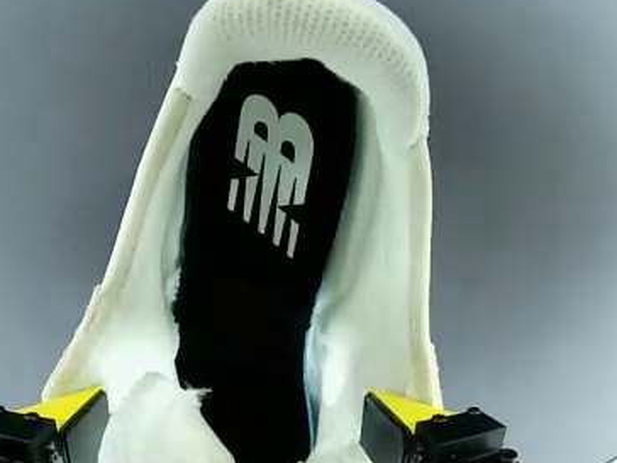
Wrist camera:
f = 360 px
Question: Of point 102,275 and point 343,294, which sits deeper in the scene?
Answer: point 102,275

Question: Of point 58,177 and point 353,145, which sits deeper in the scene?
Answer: point 58,177

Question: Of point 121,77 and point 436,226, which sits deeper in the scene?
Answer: point 436,226

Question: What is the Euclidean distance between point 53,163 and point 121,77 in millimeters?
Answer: 61 mm

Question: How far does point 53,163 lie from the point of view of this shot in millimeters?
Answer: 155 mm

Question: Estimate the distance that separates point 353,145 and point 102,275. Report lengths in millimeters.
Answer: 146 mm

